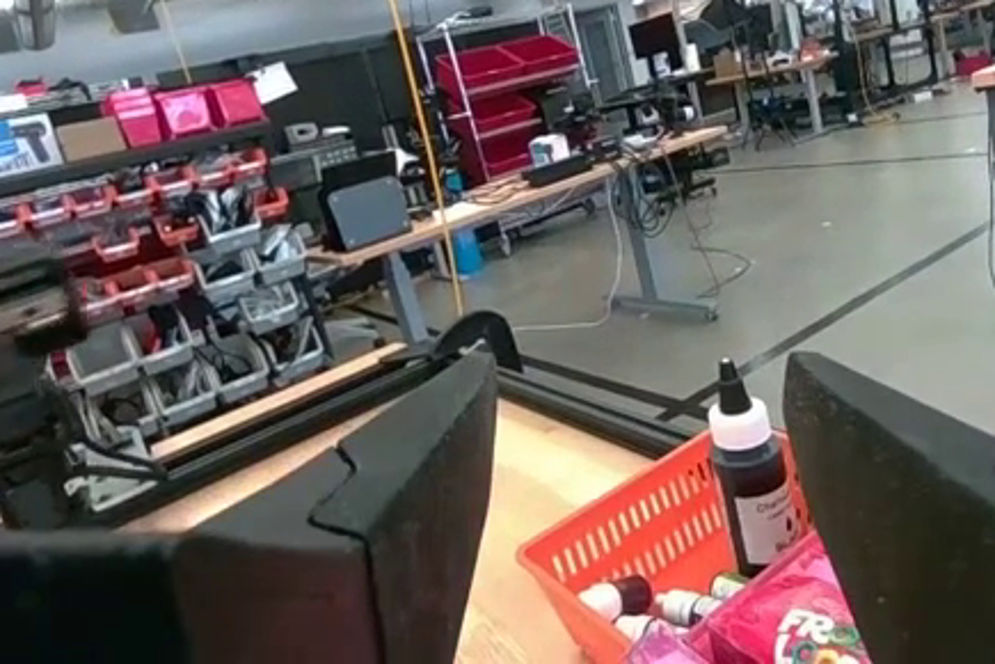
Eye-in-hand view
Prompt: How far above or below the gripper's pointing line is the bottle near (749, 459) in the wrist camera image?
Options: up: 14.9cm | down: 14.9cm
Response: down: 14.9cm

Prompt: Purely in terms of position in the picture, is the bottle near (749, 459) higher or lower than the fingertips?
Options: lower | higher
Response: lower

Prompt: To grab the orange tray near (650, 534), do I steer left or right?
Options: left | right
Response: right

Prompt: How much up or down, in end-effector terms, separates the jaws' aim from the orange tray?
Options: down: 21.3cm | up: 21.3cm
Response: down: 21.3cm

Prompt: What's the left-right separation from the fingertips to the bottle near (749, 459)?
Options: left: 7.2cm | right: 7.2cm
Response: right: 7.2cm

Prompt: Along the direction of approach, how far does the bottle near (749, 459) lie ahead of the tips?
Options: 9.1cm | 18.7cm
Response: 18.7cm

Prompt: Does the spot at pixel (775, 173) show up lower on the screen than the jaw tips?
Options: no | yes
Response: no

